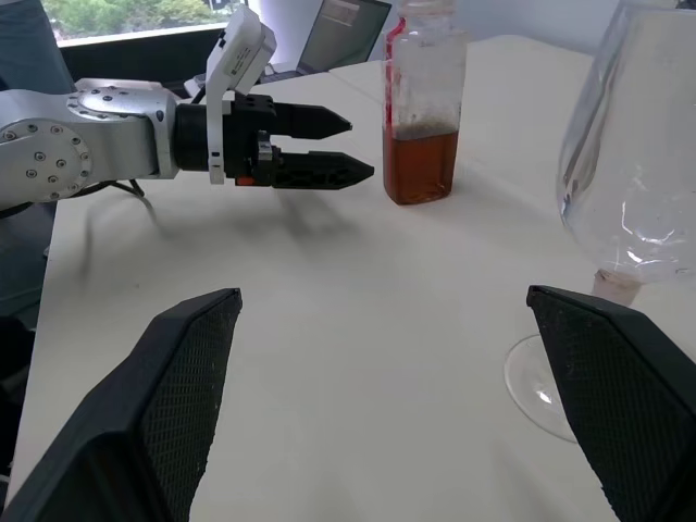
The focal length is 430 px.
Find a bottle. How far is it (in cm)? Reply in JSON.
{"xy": [426, 49], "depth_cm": 29.5}
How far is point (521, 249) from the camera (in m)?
0.309
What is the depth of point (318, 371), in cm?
23.6
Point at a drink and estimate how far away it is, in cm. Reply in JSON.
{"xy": [419, 163], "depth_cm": 34.8}
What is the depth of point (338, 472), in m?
0.191
